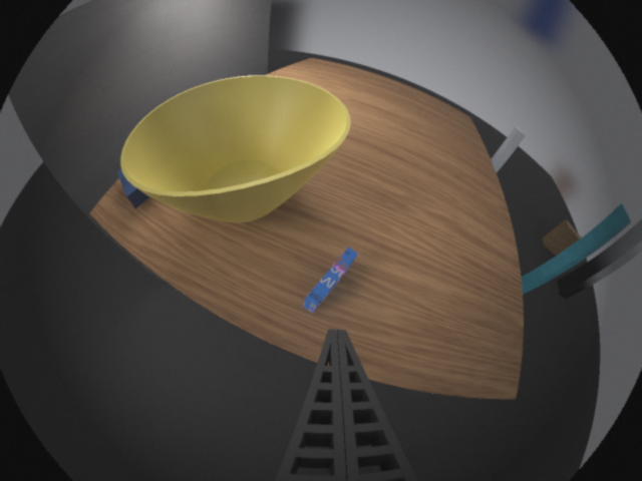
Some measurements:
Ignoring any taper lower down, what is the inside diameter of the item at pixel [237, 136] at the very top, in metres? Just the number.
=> 0.234
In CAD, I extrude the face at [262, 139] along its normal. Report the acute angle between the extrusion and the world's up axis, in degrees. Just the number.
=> 59
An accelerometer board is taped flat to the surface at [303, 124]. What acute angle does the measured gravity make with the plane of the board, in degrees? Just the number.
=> 27
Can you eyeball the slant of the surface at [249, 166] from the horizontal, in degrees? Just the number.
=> 0
